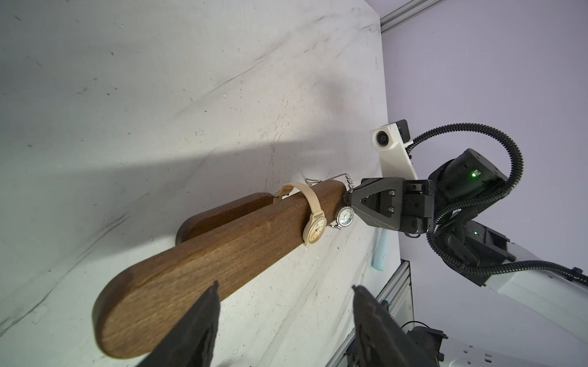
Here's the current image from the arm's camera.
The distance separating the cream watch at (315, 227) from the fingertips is 123 millimetres.
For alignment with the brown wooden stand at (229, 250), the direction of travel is left.
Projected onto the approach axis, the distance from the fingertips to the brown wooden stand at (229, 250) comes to 53 millimetres.
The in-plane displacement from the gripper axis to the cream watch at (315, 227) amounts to 27 millimetres right and 49 millimetres down.
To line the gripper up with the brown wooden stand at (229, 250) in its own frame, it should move 44 millimetres left and 24 millimetres down.
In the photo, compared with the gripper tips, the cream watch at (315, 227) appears higher.
